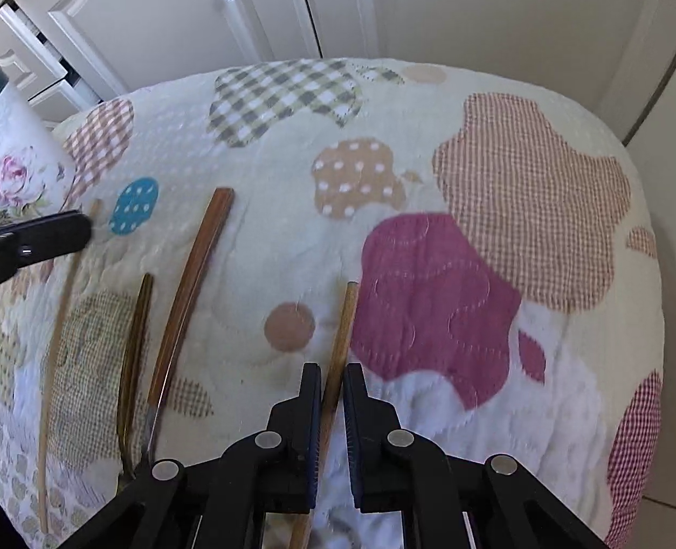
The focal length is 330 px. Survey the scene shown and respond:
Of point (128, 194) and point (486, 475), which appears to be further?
point (128, 194)

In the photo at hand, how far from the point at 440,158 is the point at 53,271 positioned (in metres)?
0.267

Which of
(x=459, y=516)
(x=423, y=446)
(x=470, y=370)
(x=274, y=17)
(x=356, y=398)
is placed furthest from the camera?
(x=274, y=17)

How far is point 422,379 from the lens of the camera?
0.123 meters

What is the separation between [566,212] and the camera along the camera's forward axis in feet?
0.445

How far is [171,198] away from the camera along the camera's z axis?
6.90 inches

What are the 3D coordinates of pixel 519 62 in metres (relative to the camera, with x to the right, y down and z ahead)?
(0.217, -0.253, 0.292)

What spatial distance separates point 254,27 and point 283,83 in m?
0.234

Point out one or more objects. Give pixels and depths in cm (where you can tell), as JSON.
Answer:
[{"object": "brown wooden chopstick", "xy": [346, 317], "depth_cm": 13.3}, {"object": "patchwork cloth", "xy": [509, 188], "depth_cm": 14.5}, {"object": "brown-handled utensil", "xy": [197, 279], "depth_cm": 15.0}, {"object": "cup", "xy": [2, 160]}, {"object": "pale chopstick", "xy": [54, 349], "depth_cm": 15.5}]

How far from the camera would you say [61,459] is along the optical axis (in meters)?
0.129

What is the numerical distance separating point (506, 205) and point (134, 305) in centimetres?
19.7

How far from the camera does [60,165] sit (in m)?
0.193

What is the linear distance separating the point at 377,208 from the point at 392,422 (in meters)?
0.097

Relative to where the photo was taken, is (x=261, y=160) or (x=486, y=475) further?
(x=261, y=160)

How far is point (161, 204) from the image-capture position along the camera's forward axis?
0.175 m

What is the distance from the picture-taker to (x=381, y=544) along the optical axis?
0.101 metres

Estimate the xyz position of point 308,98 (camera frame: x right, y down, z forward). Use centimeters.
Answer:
(-1.7, -10.7, 18.2)

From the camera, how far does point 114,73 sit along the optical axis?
15.39 inches
